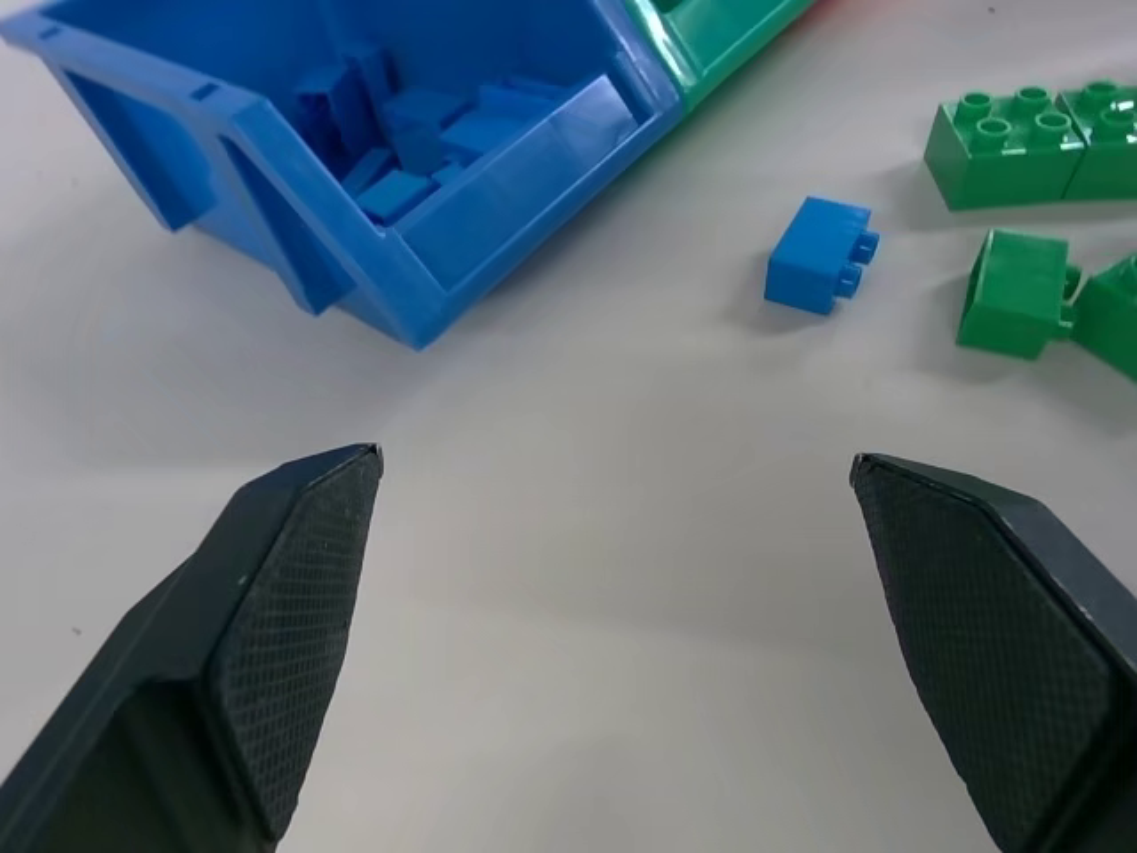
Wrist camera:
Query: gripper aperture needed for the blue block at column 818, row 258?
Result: 2.4 centimeters
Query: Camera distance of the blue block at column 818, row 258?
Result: 19.2 centimeters
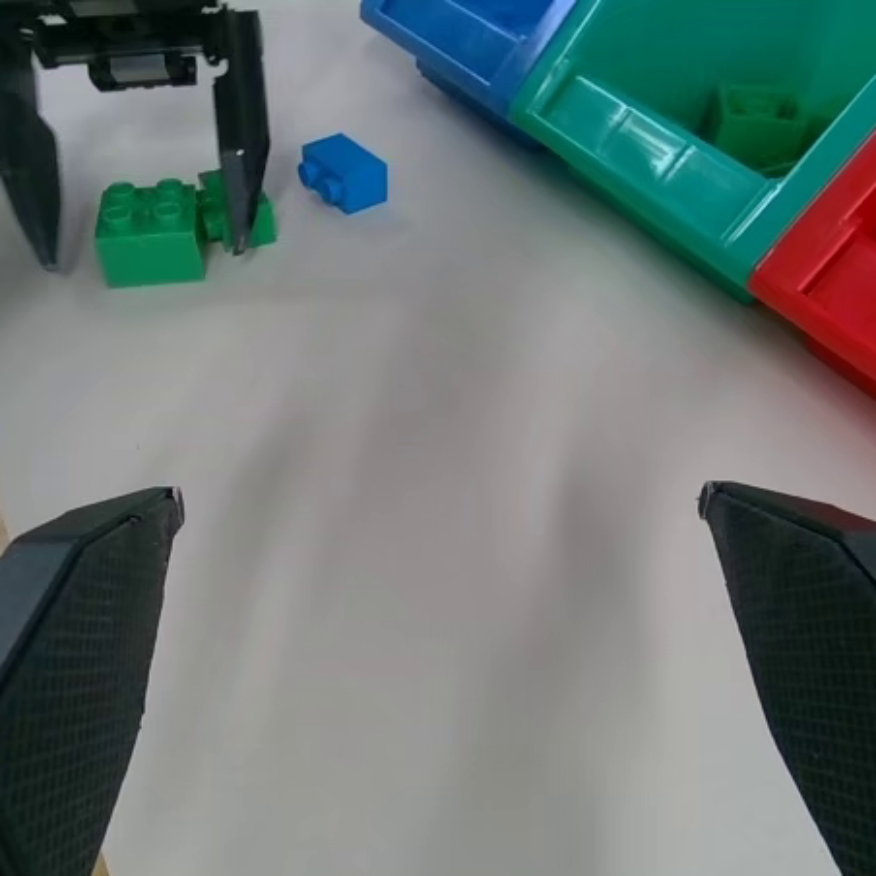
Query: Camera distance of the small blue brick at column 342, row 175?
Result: 27.6 centimeters
